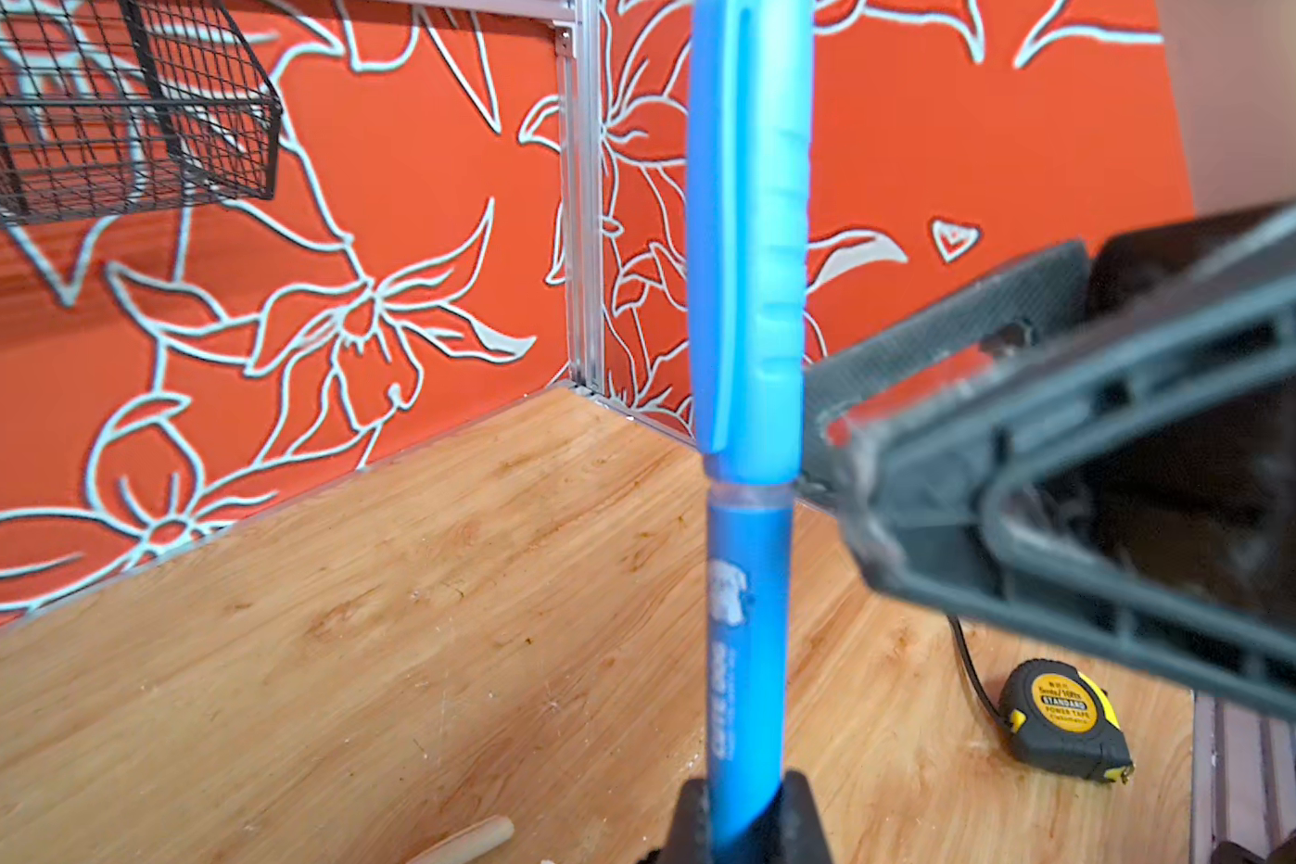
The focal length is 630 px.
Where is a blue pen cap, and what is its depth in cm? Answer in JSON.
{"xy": [752, 8], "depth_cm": 6.7}
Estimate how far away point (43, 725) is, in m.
0.380
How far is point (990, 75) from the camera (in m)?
0.489
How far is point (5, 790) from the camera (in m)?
0.349
